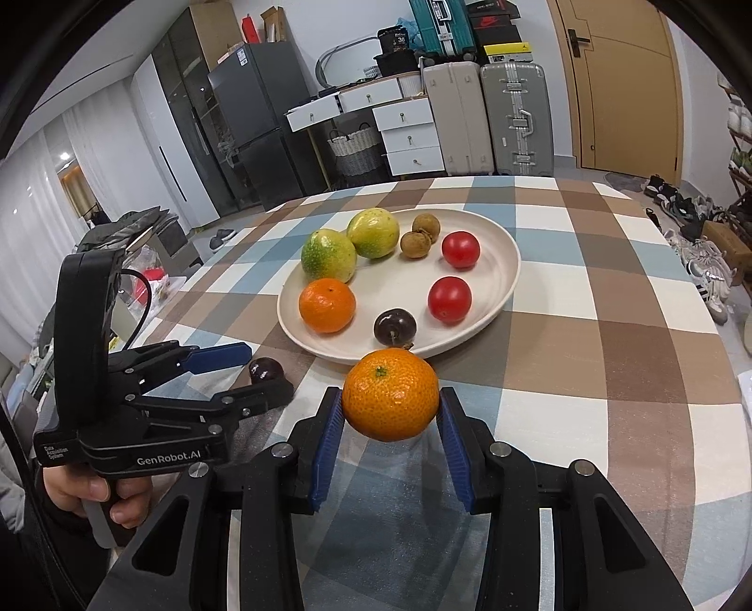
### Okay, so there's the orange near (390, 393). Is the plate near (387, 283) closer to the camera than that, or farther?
farther

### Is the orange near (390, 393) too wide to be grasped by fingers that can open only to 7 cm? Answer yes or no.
No

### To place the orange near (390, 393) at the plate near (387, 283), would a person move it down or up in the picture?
up

